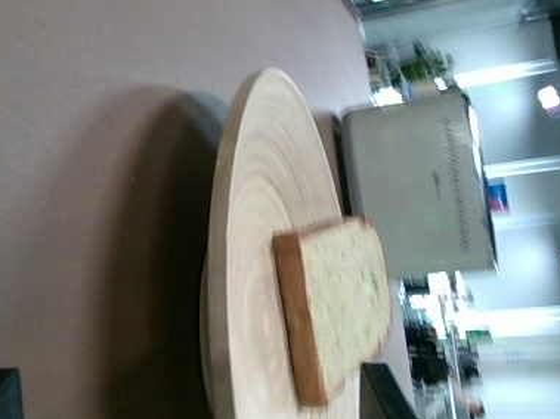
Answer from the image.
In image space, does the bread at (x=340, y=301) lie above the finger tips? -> yes
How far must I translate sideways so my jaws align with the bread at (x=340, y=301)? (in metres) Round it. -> right by 0.09 metres
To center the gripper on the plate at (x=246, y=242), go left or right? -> right
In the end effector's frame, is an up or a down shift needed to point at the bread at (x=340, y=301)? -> down
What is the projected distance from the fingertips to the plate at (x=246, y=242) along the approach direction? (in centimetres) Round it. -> approx. 14 centimetres
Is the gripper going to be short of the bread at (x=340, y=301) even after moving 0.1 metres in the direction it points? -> yes
